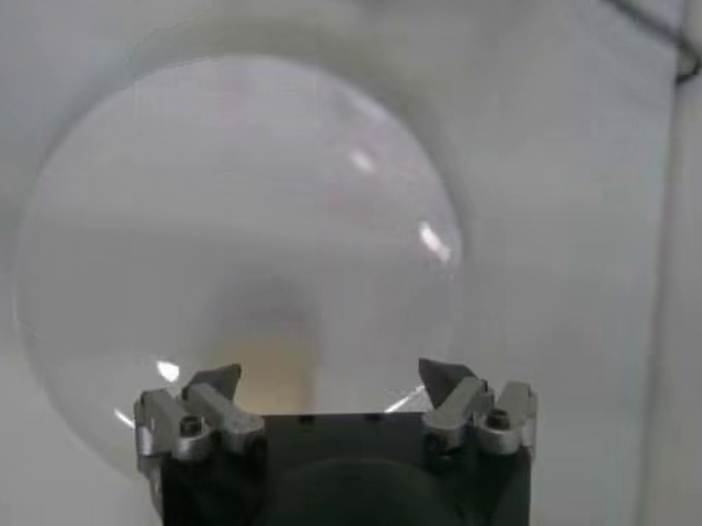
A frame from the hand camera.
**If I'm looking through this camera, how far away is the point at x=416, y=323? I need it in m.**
It's 0.370 m away.

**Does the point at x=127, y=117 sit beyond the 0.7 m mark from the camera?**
no

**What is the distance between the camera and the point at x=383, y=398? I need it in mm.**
Roughly 363 mm from the viewpoint.

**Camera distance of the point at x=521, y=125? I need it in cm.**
Approximately 40.2 cm.

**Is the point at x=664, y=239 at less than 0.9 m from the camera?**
yes

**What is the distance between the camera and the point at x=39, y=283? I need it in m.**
The depth is 0.307 m.

